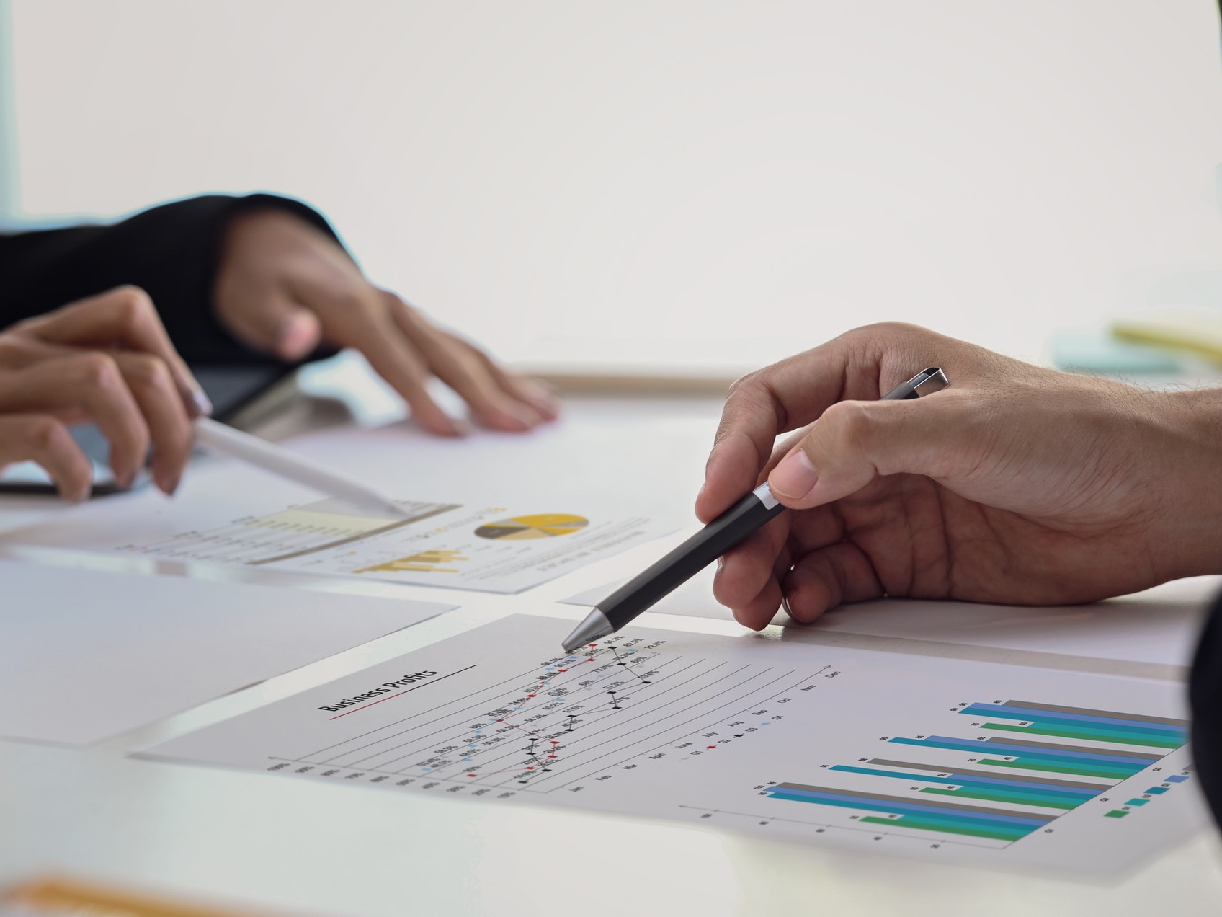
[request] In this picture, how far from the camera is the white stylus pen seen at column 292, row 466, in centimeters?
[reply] 90.7
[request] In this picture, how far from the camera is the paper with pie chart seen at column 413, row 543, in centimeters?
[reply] 84.7
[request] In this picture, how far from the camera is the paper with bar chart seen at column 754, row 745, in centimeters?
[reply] 62.0
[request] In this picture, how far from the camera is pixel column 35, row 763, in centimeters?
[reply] 62.7
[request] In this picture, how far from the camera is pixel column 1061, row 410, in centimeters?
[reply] 70.7
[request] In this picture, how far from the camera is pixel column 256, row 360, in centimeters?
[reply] 118.4
